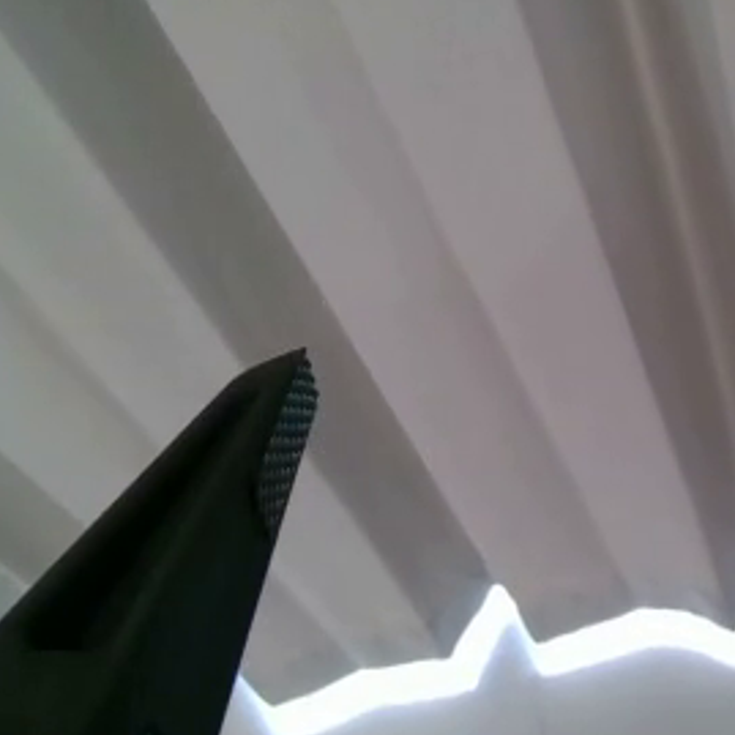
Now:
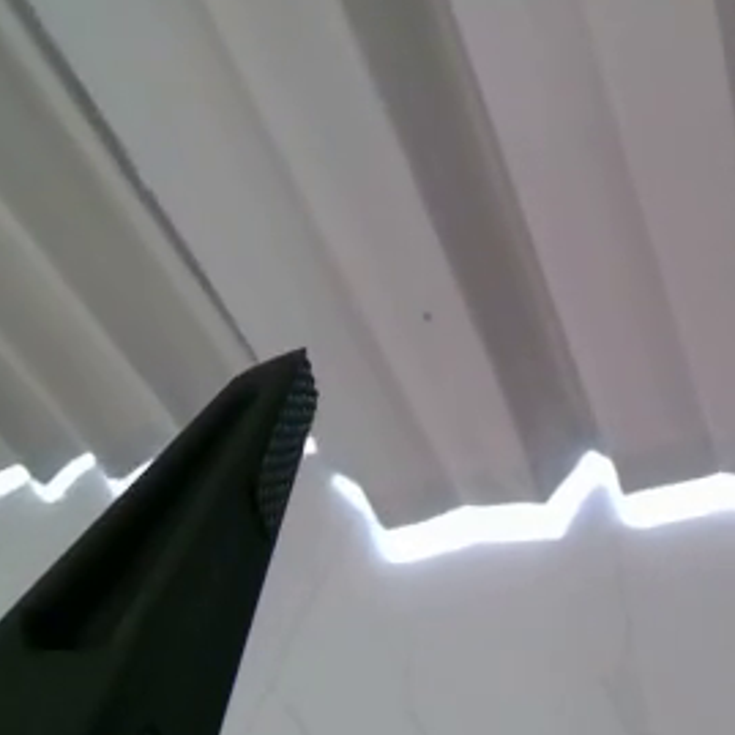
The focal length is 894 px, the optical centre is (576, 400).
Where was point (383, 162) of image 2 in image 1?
[198, 336]
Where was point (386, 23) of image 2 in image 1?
[171, 186]
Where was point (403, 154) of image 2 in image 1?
[220, 325]
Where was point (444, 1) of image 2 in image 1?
[239, 155]
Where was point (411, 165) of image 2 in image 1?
[233, 334]
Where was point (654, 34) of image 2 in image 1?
[502, 175]
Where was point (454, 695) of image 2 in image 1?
out of view
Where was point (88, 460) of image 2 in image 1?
out of view
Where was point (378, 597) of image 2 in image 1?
out of view
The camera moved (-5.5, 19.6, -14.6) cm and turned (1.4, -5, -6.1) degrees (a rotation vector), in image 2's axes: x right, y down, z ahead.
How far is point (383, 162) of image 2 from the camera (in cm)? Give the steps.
Same point in image 1: (198, 336)
Lens distortion: small
Corrected for the turn = (198, 336) rotated by (-1.4, 5, 6.1) degrees = (295, 325)
Shift in y = 325 - 162 = 163 px
Pixels from centre = 325 - 400 = -75 px
Depth = (focal length · move down - pixels from centre · move ahead) / shift = (894 · 19.6 - (-75) · (-14.6)) / 163 = (17522.4 - 1095) / 163 = 16427.4 / 163 = 100.8 cm
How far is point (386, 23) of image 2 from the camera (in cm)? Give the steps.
Same point in image 1: (171, 186)
Lens distortion: small
Corrected for the turn = (171, 186) rotated by (-1.4, 5, 6.1) degrees = (286, 180)
Shift in y = 180 - 23 = 157 px
Pixels from centre = 180 - 400 = -220 px
Depth = (focal length · move down - pixels from centre · move ahead) / shift = (894 · 19.6 - (-220) · (-14.6)) / 157 = (17522.4 - 3212) / 157 = 14310.4 / 157 = 91.1 cm
